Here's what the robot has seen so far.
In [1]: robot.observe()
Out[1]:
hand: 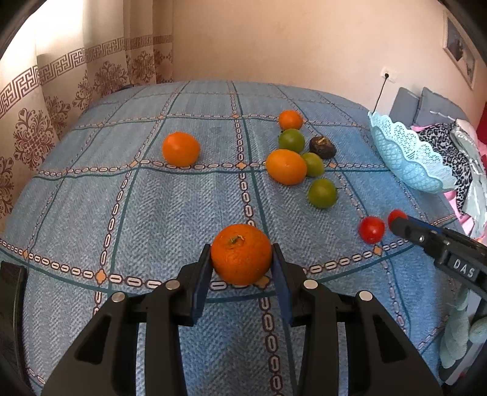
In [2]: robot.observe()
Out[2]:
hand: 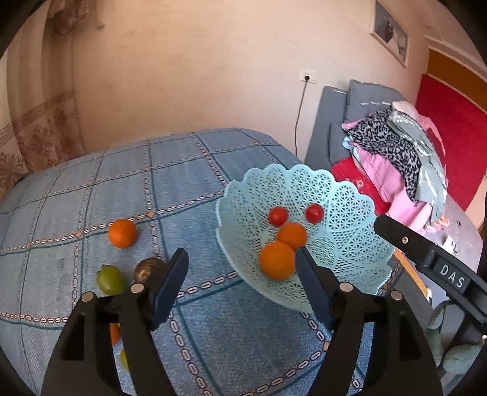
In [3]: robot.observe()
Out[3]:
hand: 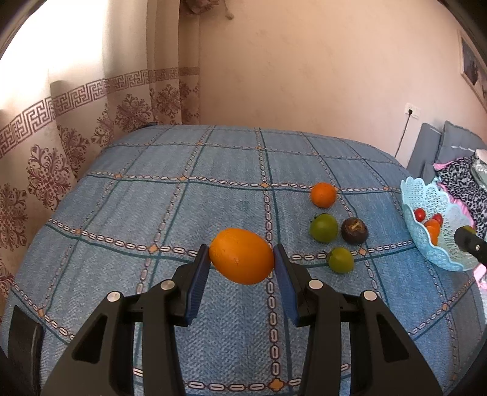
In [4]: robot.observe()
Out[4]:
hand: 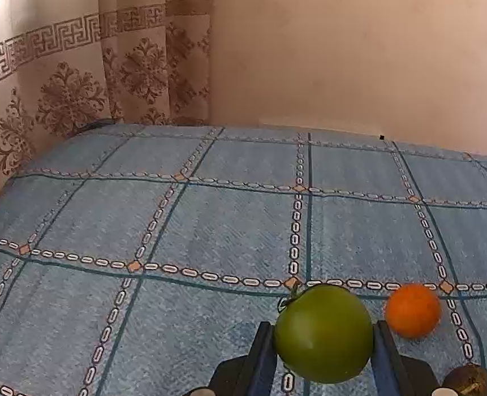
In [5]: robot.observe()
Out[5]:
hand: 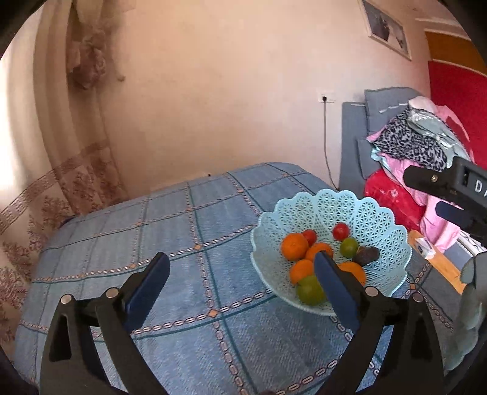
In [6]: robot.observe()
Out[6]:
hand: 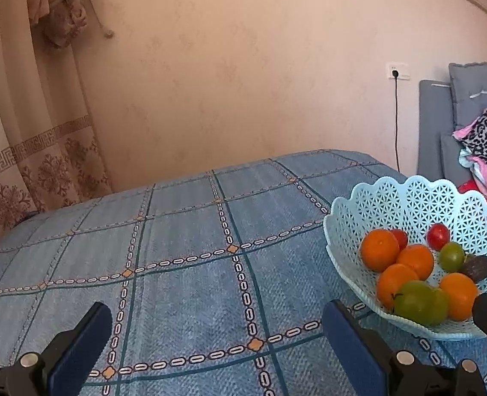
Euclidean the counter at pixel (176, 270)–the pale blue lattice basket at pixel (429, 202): 307 millimeters.
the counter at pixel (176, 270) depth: 276 millimeters.
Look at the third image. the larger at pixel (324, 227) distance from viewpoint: 197 millimeters.
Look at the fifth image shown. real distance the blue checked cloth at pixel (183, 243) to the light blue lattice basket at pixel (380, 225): 332 millimeters.
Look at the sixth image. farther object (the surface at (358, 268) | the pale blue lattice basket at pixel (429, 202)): The pale blue lattice basket at pixel (429, 202).
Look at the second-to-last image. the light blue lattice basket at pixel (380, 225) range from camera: 225 millimeters.
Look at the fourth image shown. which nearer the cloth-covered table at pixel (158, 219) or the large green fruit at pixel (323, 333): The large green fruit.
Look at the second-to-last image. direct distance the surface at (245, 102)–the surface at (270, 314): 1137 millimeters.
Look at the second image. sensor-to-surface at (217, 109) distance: 1051 millimeters.
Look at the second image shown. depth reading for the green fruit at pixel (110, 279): 146 millimeters.
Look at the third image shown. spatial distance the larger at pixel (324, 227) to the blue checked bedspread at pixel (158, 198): 217 millimeters.
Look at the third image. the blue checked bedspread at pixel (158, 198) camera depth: 244 millimeters.
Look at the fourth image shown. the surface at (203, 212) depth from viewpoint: 324 millimeters.
